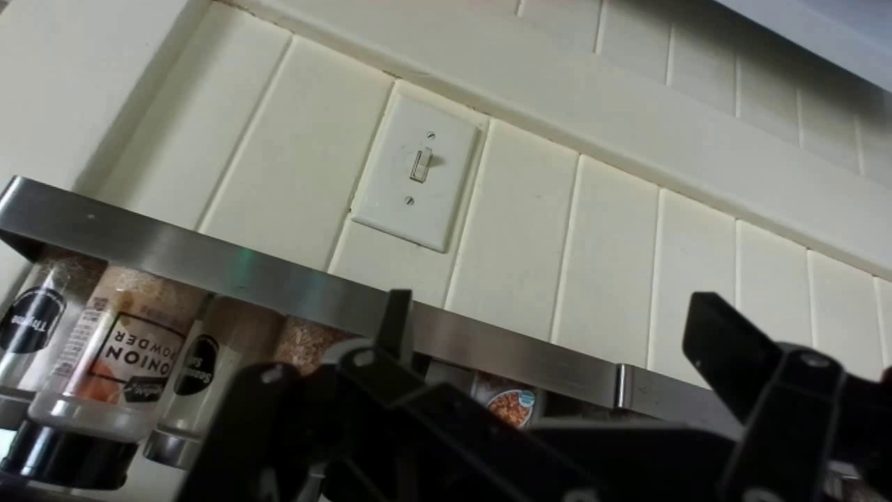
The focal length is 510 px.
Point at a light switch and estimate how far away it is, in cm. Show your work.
Pixel: (410, 187)
Edges: (370, 156), (460, 187)
Span in the image = sqrt((460 - 370)**2 + (187 - 156)**2) = 95 px
Physical span ~ 7.0 cm
Depth = focal length * physical span / span in the image = 510 * 7.0 / 95 = 37.6 cm
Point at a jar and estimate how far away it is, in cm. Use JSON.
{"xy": [97, 398], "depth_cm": 20.8}
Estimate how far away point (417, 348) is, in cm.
24.9
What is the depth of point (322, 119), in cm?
36.9
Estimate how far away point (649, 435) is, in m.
0.094
